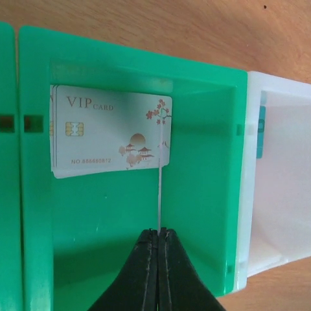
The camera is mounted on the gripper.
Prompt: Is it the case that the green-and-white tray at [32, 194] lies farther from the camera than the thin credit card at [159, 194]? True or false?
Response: False

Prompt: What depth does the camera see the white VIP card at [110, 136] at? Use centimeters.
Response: 17.7

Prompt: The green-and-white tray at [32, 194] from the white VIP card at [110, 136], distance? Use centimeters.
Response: 8.6

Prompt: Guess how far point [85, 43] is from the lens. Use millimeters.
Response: 101

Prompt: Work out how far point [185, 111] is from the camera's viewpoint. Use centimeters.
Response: 18.7

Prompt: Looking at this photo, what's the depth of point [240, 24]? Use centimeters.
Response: 24.6

